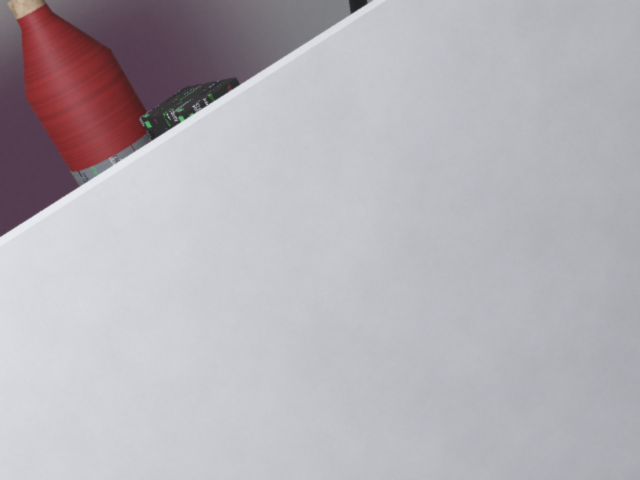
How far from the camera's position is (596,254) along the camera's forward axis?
2.729 ft

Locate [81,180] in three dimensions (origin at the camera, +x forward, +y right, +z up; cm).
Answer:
(112.8, -21.6, 5.4)

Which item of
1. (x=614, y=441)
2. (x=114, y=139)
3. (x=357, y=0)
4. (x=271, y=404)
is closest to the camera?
(x=271, y=404)

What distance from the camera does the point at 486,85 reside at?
2.559 ft

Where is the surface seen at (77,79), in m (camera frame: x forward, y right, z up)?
(1.083, -0.211, 0.139)

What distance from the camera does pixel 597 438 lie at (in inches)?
33.45

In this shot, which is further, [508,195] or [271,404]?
[508,195]

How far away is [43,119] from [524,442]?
533 mm

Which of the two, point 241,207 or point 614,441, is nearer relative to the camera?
point 241,207

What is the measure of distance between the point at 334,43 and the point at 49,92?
430 mm

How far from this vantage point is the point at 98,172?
1112 millimetres

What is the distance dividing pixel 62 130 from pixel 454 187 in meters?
0.453

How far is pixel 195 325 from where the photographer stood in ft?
2.343

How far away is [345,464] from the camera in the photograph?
30.19 inches

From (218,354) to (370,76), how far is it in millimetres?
188

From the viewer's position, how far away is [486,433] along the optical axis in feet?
2.656

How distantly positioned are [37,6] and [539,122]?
1.644ft

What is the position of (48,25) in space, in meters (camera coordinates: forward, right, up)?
(1.091, -0.238, 0.188)

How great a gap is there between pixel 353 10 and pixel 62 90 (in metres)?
0.482

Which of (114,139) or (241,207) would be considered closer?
(241,207)

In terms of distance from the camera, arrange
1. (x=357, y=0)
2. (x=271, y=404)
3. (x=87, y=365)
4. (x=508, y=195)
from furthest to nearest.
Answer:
1. (x=357, y=0)
2. (x=508, y=195)
3. (x=271, y=404)
4. (x=87, y=365)

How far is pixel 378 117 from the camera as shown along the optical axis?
2.460 ft

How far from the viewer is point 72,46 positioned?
3.576 feet
